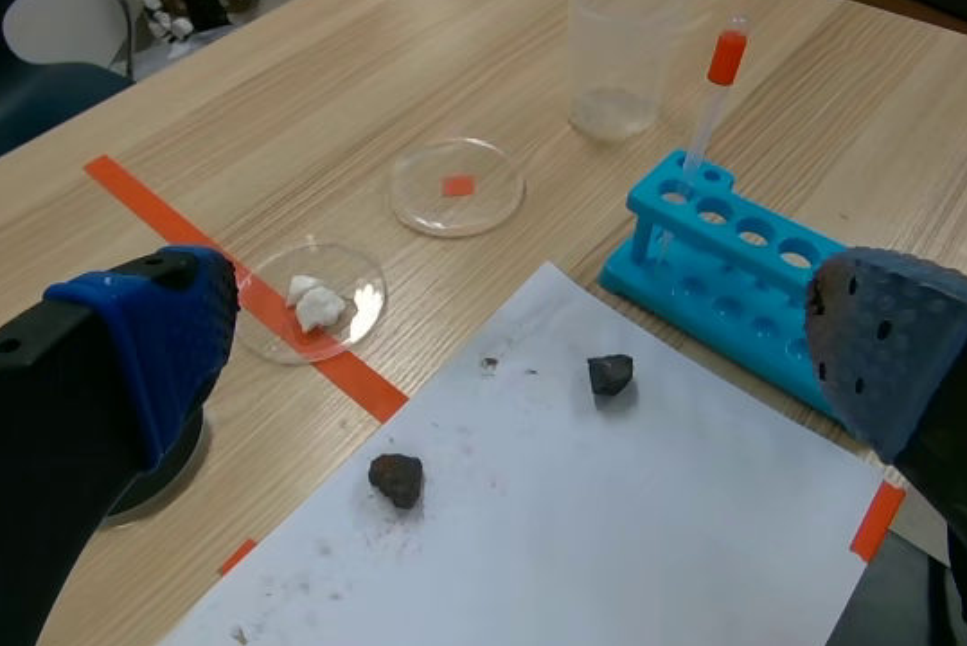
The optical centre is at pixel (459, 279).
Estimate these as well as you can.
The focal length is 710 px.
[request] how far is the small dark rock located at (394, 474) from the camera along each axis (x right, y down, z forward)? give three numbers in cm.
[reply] [-3.0, 9.1, 32.9]
